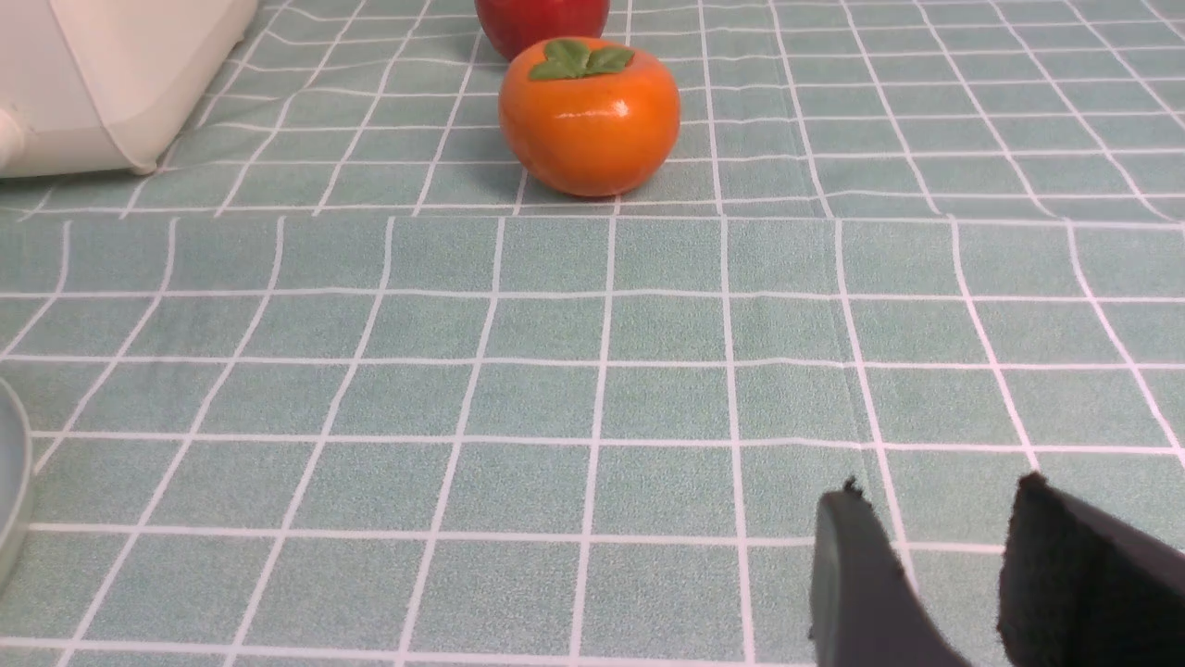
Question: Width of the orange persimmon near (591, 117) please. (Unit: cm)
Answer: Around 8.3 cm

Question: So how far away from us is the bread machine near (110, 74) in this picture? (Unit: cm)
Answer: Around 38.4 cm

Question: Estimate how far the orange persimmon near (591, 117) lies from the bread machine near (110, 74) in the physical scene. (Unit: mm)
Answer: Around 222 mm

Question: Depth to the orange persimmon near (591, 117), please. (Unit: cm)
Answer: Around 36.3 cm

